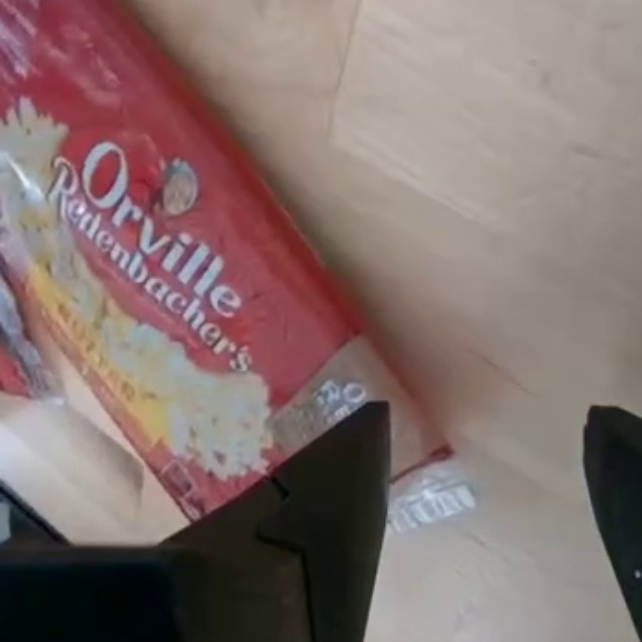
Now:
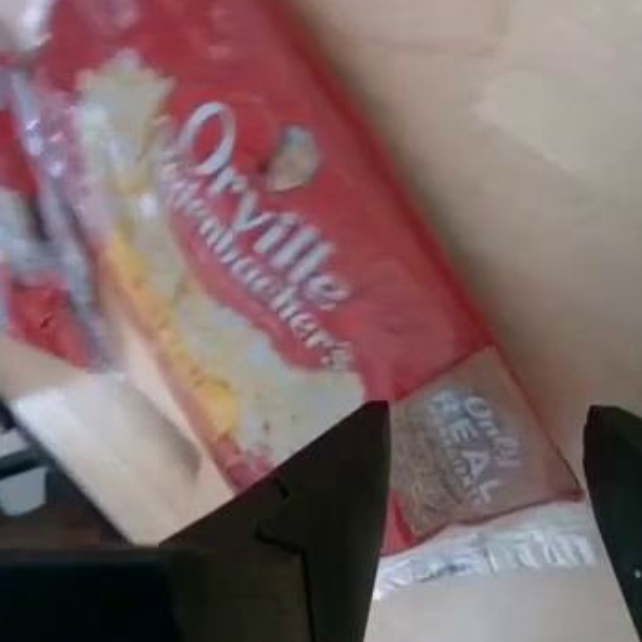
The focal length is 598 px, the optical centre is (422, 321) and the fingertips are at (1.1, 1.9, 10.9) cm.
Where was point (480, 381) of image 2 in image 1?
[355, 367]
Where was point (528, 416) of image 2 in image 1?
[400, 392]
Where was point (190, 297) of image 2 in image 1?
[111, 318]
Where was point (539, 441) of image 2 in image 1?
[412, 413]
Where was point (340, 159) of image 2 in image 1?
[219, 185]
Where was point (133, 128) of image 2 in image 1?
[39, 169]
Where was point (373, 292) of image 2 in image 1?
[261, 298]
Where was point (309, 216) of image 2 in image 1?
[200, 236]
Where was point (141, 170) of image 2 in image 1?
[50, 207]
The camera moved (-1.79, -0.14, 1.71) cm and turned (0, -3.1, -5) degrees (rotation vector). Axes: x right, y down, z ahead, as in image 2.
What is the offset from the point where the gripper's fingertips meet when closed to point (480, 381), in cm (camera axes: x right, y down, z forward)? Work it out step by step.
Same point in image 1: (355, 367)
Lens distortion: small
Corrected for the turn = (355, 367) rotated by (0, 3.1, 5) degrees = (384, 362)
Shift in x = 384 − 480 = -96 px
Pixels from centre = 384 − 422 = -38 px
Depth = (focal length × move right − pixels from centre × move ahead) / shift = (598 × (-1.79) − (-38) × 1.71) / (-96) = (-1070.42 − (-64.98)) / (-96) = -1005.44 / (-96) = 10.5 cm
Right of the camera = (x − centre x) × depth / focal length = (480 − 422) × 10.5 / 598 = 1.0 cm
Down from the camera = (y − centre y) × depth / focal length = (381 − 321) × 10.5 / 598 = 1.1 cm
From the fingertips = (right, down, depth) − fingertips = (1.0, 1.1, 10.5) − (1.1, 1.9, 10.9) = (-0.1, -0.8, -0.4) cm
Between the fingers? yes
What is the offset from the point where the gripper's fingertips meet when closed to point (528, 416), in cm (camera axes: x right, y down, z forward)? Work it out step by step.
Same point in image 1: (400, 392)
Lens distortion: small
Corrected for the turn = (400, 392) rotated by (0, 3.1, 5) degrees = (426, 391)
Shift in x = 426 − 528 = -102 px
Pixels from centre = 426 − 422 = 4 px
Depth = (focal length × move right − pixels from centre × move ahead) / shift = (598 × (-1.79) − 4 × 1.71) / (-102) = (-1070.42 − 6.84) / (-102) = -1077.26 / (-102) = 10.6 cm
Right of the camera = (x − centre x) × depth / focal length = (528 − 422) × 10.6 / 598 = 1.9 cm
Down from the camera = (y − centre y) × depth / focal length = (416 − 321) × 10.6 / 598 = 1.7 cm
From the fingertips = (right, down, depth) − fingertips = (1.9, 1.7, 10.6) − (1.1, 1.9, 10.9) = (0.8, -0.2, -0.3) cm
Between the fingers? yes
